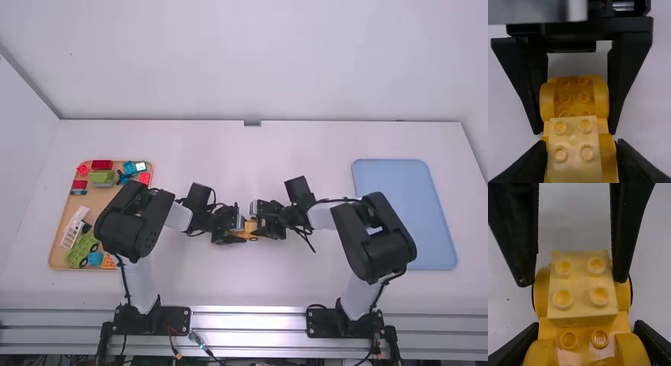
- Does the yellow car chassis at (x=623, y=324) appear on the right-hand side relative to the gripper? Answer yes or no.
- yes
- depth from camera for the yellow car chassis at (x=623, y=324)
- It's about 8.4 centimetres away.
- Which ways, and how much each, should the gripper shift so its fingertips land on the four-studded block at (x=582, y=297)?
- Roughly 0.3 centimetres to the left, 2.9 centimetres up and 0.7 centimetres back.
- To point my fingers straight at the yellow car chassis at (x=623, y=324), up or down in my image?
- Move the hand up.
